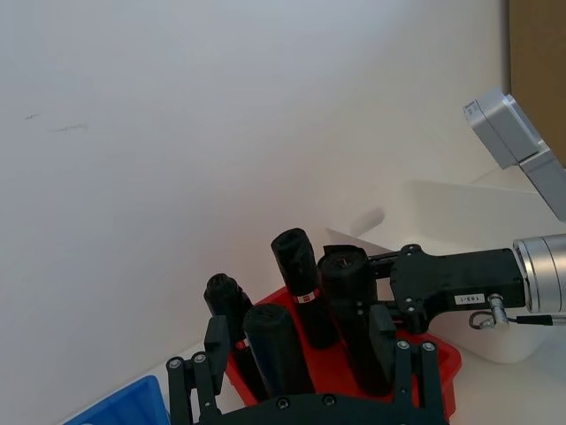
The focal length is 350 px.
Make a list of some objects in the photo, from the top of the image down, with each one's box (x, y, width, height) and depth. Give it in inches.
1. brown cardboard box: [509, 0, 57, 166]; 27.1 in
2. white plastic bin: [329, 182, 237, 181]; 22.2 in
3. red plastic bin: [226, 288, 236, 132]; 16.5 in
4. blue plastic bin: [65, 375, 105, 50]; 15.3 in

